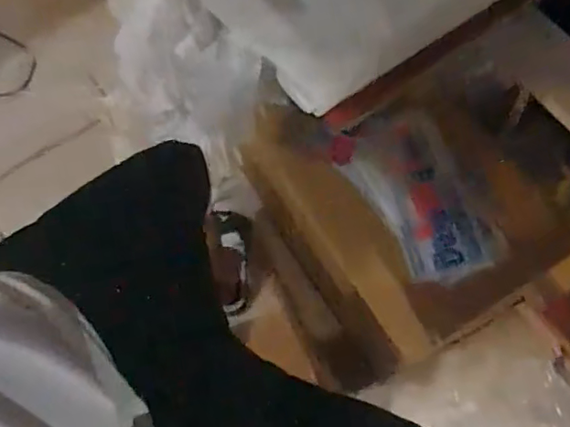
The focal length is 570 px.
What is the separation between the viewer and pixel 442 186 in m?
0.783

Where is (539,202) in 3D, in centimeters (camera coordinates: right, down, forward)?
(32.6, -1.4, 72.6)

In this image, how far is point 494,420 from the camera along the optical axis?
1094mm

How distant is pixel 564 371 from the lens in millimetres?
472

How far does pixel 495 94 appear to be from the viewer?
0.736 m

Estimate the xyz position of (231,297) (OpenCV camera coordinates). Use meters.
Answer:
(-0.118, 0.187, 1.259)

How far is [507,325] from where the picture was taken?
3.567ft

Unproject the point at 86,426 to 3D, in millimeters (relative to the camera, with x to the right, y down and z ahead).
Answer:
(-135, 145, 384)

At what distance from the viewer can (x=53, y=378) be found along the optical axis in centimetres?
34.9

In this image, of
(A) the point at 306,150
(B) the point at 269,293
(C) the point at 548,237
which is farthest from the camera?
(B) the point at 269,293

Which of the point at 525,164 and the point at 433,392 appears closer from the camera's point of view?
the point at 525,164

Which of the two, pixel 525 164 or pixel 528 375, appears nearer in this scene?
pixel 525 164

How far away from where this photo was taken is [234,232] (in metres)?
1.261

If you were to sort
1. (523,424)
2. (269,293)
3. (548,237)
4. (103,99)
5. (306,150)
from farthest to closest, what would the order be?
(103,99) > (269,293) > (523,424) > (306,150) > (548,237)

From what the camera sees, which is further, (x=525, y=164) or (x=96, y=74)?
(x=96, y=74)

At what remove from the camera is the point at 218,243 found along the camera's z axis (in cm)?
126.4

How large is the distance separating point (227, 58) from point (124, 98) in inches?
39.49

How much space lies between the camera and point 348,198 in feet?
2.717

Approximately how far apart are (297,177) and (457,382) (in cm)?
59.0

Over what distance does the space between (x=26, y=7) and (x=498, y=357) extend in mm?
1431

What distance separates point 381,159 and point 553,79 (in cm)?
24.0

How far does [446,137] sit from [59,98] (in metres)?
1.089

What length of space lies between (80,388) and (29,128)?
1258mm
